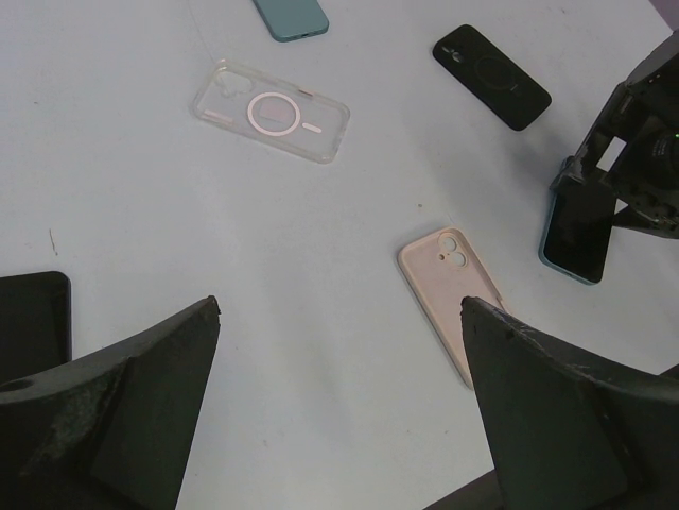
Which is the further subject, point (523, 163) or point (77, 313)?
point (523, 163)

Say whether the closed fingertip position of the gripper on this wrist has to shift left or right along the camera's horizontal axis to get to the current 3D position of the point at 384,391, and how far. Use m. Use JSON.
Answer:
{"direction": "right", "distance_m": 0.038}

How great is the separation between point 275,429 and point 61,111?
35.6 cm

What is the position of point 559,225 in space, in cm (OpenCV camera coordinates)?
(23.5, -3.5, 44.6)

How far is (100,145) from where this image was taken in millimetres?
387

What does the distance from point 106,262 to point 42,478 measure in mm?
328

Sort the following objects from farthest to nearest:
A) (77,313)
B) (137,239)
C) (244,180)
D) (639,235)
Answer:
(639,235) > (244,180) > (137,239) > (77,313)

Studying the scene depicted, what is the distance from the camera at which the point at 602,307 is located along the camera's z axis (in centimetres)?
42.9

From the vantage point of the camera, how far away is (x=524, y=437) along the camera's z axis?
3.84 inches

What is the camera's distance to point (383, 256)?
1.321 ft

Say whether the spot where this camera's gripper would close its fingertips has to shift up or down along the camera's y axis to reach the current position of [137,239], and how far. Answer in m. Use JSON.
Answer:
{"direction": "up", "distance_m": 0.034}

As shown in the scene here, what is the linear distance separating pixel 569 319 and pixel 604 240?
0.343ft

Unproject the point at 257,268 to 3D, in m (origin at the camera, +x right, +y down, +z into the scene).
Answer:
(-0.078, 0.009, 0.375)

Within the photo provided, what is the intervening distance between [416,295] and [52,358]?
0.31 metres

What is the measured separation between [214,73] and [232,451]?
369mm

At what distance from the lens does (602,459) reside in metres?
0.07

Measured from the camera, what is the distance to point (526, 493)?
0.10m

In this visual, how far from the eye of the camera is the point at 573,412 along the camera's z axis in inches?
3.00

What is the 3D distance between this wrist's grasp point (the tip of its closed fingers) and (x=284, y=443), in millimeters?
227

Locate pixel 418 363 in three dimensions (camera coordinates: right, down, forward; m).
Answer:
(0.068, 0.095, 0.373)

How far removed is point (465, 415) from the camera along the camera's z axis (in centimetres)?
36.5

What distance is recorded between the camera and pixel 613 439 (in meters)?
0.07

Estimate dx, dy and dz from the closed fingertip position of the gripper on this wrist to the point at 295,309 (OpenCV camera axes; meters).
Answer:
(-0.041, 0.028, 0.219)

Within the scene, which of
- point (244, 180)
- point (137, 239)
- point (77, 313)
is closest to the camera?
point (77, 313)

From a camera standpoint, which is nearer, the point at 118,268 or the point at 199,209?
the point at 118,268

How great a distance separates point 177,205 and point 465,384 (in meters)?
0.31

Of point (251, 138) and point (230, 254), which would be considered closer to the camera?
point (230, 254)
